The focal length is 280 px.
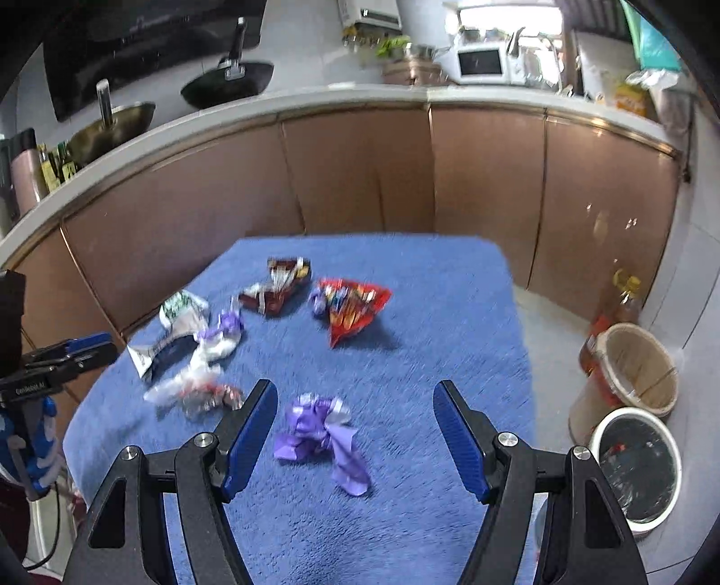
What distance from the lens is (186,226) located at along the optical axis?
0.52m

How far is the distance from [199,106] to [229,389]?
90.2 cm

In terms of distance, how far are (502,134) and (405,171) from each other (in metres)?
0.37

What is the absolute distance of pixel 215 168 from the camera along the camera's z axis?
0.51 metres

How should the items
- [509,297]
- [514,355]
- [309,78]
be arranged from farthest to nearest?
1. [309,78]
2. [509,297]
3. [514,355]

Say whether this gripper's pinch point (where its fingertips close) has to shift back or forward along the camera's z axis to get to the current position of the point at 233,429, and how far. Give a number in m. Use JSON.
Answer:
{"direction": "back", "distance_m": 0.052}

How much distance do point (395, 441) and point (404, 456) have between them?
1.7cm

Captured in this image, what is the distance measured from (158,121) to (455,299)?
118.0cm

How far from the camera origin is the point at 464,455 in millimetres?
76

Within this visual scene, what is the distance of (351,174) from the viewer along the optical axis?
0.75 m

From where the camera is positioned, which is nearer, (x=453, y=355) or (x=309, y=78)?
(x=453, y=355)

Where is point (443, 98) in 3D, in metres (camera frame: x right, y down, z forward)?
(0.306, -0.755, 0.720)

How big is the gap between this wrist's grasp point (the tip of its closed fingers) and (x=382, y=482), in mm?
111

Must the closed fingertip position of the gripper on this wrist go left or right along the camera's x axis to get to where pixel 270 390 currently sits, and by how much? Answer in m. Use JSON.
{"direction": "left", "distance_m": 0.035}

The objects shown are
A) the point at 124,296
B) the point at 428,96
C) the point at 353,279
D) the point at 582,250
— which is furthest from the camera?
the point at 428,96

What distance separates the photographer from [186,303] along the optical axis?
400mm

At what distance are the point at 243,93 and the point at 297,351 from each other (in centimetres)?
84.1

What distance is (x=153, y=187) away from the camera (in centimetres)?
42.8

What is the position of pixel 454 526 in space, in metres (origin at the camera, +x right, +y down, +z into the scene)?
(0.070, 0.151, 0.144)

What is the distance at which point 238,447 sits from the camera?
0.07 meters

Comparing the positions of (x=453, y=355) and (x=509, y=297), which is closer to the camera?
(x=453, y=355)

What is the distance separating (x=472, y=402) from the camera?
0.22 meters

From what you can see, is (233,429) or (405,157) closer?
(233,429)

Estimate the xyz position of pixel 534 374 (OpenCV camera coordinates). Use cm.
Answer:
(56.0, 19.1, 72.2)

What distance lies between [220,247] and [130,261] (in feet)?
0.76

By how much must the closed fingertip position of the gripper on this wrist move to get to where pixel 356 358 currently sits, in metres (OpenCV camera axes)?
(-0.001, 0.011, 0.162)

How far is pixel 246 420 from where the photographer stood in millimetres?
82
